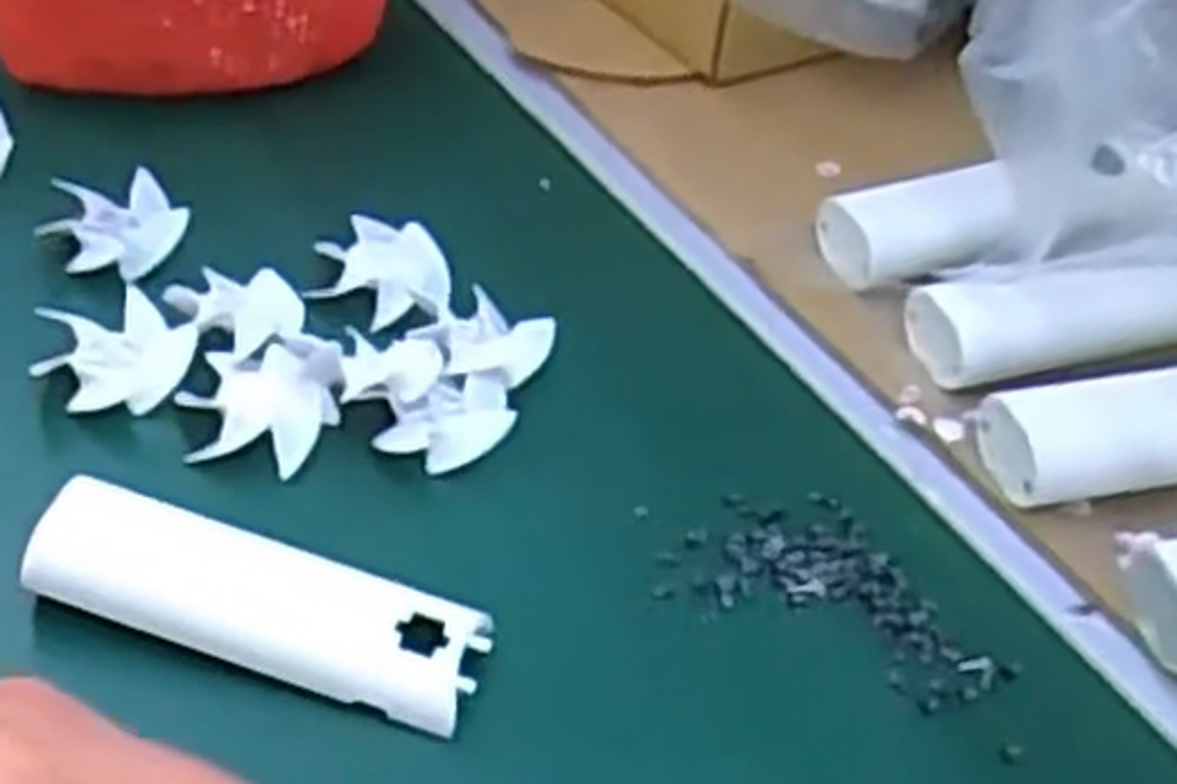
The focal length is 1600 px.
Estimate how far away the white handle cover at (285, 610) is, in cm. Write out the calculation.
Opposite edges: (32, 533), (476, 686)
True size ≈ 10.8 cm
Size in pixels = sqrt((476 - 32)^2 + (686 - 533)^2) = 470 px
Depth = focal length * true size / size in pixels = 1600 * 10.8 / 470 = 36.8 cm
